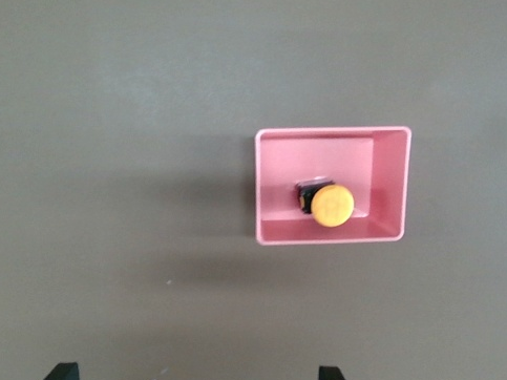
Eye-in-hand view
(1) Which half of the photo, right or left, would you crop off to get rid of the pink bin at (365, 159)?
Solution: right
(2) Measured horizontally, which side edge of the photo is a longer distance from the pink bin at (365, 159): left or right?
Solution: left
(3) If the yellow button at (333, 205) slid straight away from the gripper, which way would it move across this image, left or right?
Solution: right
